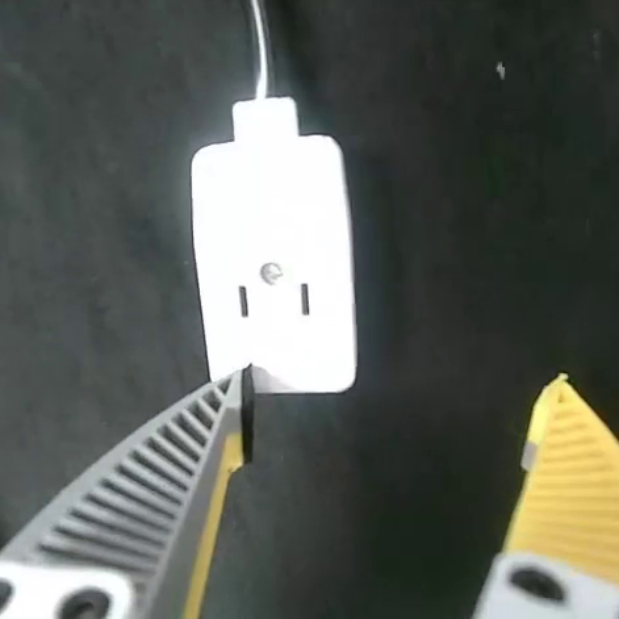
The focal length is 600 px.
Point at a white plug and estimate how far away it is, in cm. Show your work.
Location: (270, 188)
Edges: (263, 99), (282, 392)
Apparent span = √((282 - 263)² + (392 - 99)²) = 294 px
Real span ≈ 5.7 cm
Depth = focal length · real span / apparent span = 600 · 5.7 / 294 = 11.6 cm
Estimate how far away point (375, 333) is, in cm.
13.5
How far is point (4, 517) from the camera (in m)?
0.146
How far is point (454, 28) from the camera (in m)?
0.122
